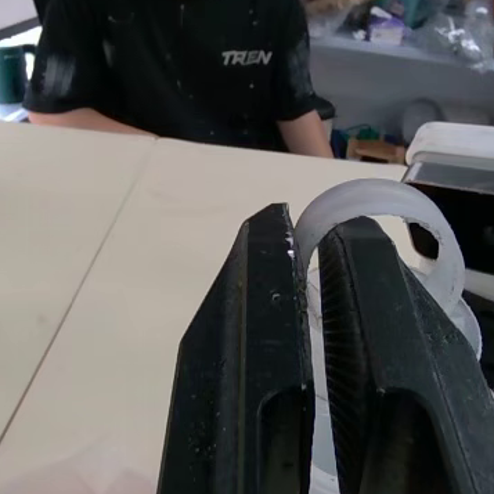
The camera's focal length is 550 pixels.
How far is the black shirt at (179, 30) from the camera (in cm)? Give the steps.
True span ≈ 44.9 cm
Opposite edges: (50, 6), (307, 55)
Apparent span = sqrt((307 - 50)^2 + (55 - 6)^2) = 262 px
Distance = focal length * true span / apparent span = 550 * 44.9 / 262 = 94.3 cm
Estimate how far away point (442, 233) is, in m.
0.11
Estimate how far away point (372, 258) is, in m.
0.08
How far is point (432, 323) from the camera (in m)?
0.07
